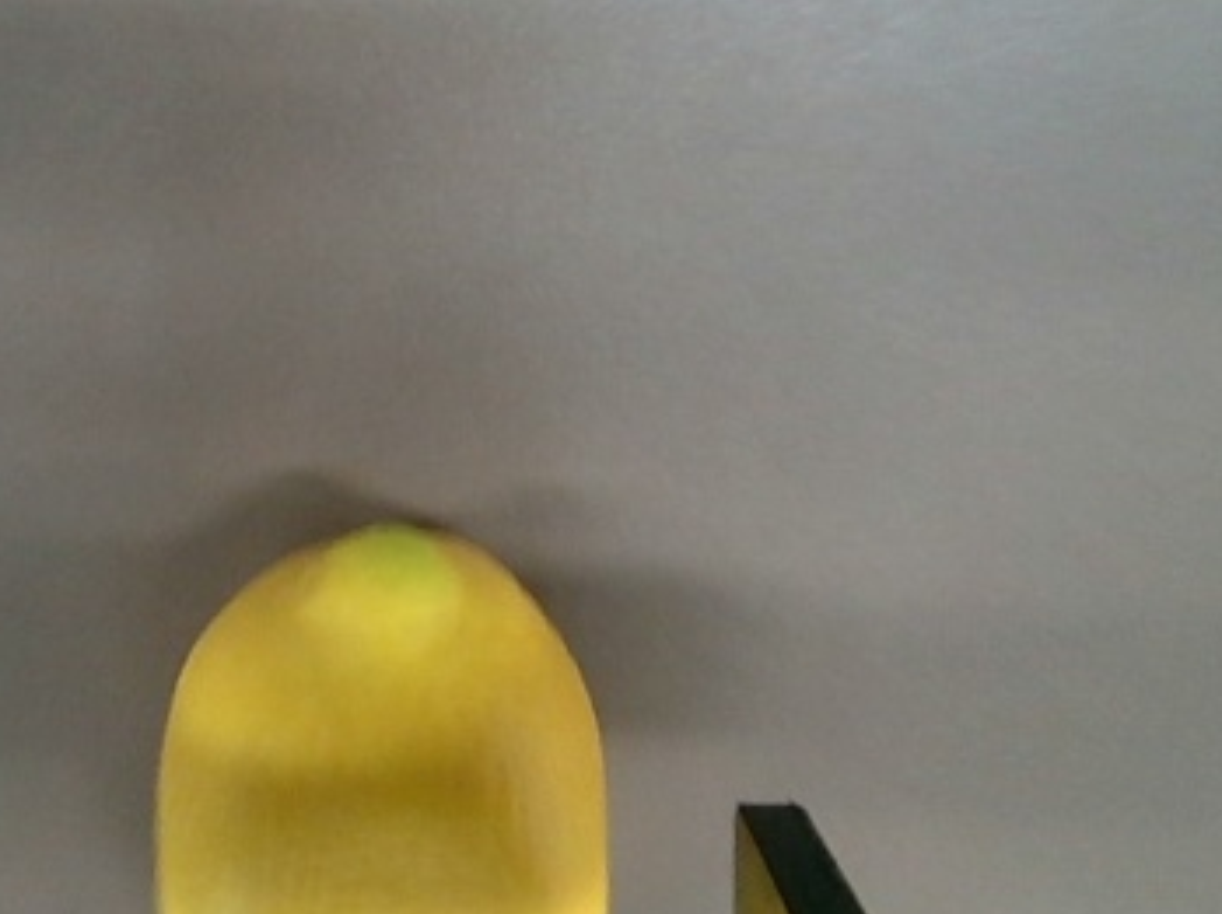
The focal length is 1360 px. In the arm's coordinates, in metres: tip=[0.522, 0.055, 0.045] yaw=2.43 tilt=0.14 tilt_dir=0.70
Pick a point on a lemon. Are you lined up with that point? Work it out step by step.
Lemon: pixel (379, 845)
Going straight down, the gripper lands at: (336, 831)
Error right in the picture ≈ 0.005 m
Error up in the picture ≈ -0.001 m
Picture right, in the arm's axes = (cos(yaw), sin(yaw)) = (cos(2.43), sin(2.43)) = (-0.757, 0.653)
Picture up, in the arm's axes = (-sin(yaw), cos(yaw)) = (-0.653, -0.757)
Move = error right × picture right + error up × picture up = 0.005 × (-0.757, 0.653) + (-0.001) × (-0.653, -0.757) = (-0.003, 0.004) m
Target = tip + move = (0.522, 0.055) + (-0.003, 0.004) = (0.519, 0.059) m
Distance to move = √((-0.003)² + 0.004²) = 0.005 m
Lined up (within 0.02 m)? 0.005 < 0.02, so yes
